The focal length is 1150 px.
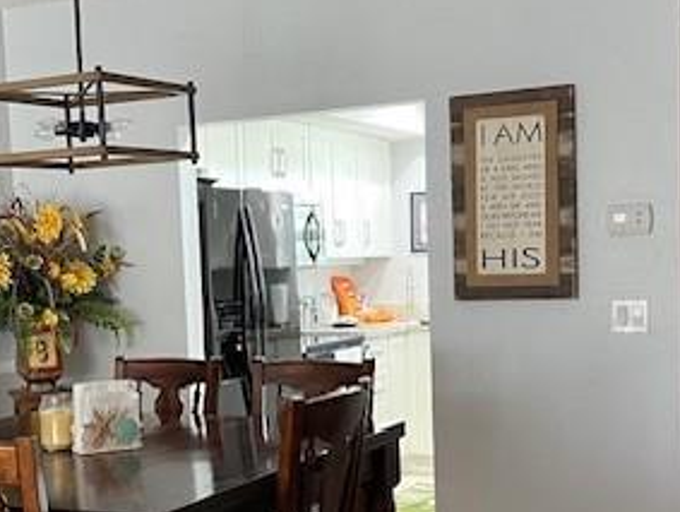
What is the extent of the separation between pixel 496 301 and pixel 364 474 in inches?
46.1

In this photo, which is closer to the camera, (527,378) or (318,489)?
(318,489)

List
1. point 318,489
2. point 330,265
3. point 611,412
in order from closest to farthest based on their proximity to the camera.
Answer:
point 318,489 → point 611,412 → point 330,265

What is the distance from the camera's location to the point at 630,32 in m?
3.73

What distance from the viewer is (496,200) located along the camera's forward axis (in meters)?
3.90

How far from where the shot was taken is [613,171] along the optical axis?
3.76 meters

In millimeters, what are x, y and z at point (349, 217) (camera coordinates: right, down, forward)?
(56, -239, 7312)

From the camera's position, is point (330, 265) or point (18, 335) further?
point (330, 265)

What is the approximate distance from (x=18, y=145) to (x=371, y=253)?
3215mm

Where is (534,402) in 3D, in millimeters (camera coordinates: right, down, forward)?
(650, 494, 3876)

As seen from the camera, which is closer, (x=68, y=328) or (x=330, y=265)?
(x=68, y=328)

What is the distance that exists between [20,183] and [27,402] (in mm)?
1333

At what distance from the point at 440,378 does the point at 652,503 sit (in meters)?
0.80

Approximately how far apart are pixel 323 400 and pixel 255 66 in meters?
2.17

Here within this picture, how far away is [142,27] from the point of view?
454 centimetres

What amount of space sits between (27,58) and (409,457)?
3453mm

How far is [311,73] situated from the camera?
424 centimetres

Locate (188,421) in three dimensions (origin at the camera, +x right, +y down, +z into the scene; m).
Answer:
(-0.47, 0.51, 3.48)

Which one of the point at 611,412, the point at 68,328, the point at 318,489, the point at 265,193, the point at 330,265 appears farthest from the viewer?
the point at 330,265

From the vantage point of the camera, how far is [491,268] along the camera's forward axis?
3911mm

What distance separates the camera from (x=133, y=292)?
4.64 metres

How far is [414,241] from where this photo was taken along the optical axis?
310 inches

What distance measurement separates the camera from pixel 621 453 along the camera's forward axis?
148 inches
